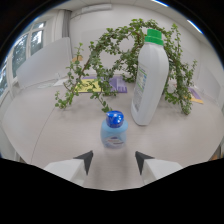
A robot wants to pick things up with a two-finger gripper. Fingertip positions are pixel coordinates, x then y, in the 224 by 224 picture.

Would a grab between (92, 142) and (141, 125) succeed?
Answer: No

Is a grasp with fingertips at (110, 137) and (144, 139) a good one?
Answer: No

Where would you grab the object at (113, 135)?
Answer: [[89, 123], [140, 128]]

